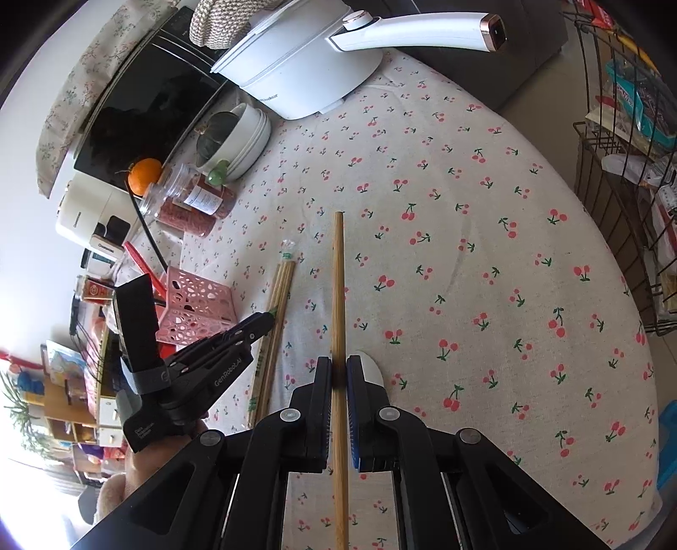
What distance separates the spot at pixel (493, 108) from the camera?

About 0.456m

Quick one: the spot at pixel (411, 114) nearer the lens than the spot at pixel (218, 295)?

Yep

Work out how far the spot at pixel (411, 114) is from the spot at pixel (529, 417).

About 0.321m

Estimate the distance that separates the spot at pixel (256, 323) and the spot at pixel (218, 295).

About 0.135m

